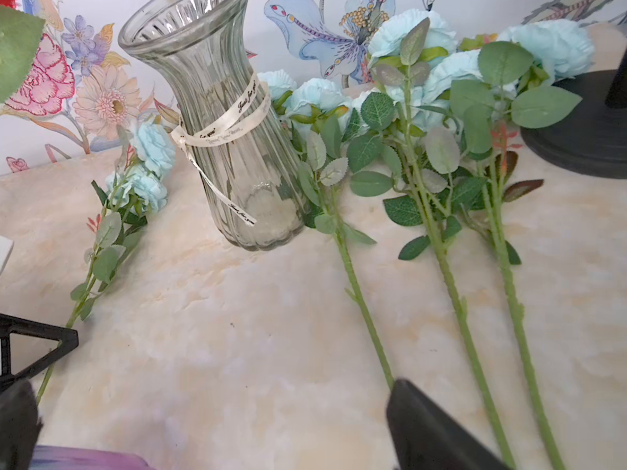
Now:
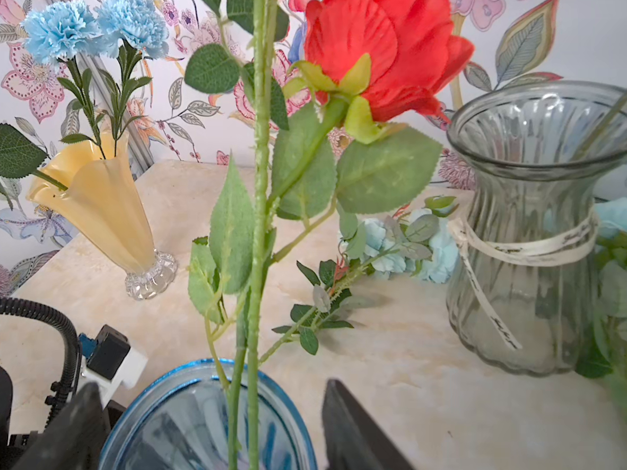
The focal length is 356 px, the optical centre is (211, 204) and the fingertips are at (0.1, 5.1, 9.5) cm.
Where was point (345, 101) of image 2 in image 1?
out of view
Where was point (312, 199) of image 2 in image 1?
out of view
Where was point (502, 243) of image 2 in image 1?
[202, 130]
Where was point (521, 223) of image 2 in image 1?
[209, 105]
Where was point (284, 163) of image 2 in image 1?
out of view
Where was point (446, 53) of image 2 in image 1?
out of view
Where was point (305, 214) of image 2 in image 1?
out of view
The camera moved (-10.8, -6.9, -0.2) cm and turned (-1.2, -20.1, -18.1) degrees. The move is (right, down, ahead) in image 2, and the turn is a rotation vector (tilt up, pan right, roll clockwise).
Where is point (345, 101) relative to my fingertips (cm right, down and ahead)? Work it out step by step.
Match in image 1: out of view, so can't triangulate
Depth by eye ≈ 16.8 cm
Right of the camera ≈ 6.4 cm
Down from the camera ≈ -4.5 cm
From the fingertips = (right, down, depth) − fingertips = (6.4, -4.5, 16.8) − (0.1, 5.1, 9.5) = (6.3, -9.6, 7.3) cm
Between the fingers? no
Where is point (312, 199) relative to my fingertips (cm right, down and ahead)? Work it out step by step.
Match in image 1: out of view, so can't triangulate
Depth by eye ≈ 17.0 cm
Right of the camera = (x − centre x) × depth ÷ focal length = (312 − 211) × 17.0 ÷ 356 = 4.8 cm
Down from the camera = (y − centre y) × depth ÷ focal length = (199 − 204) × 17.0 ÷ 356 = -0.2 cm
From the fingertips = (right, down, depth) − fingertips = (4.8, -0.2, 17.0) − (0.1, 5.1, 9.5) = (4.7, -5.3, 7.5) cm
Between the fingers? no
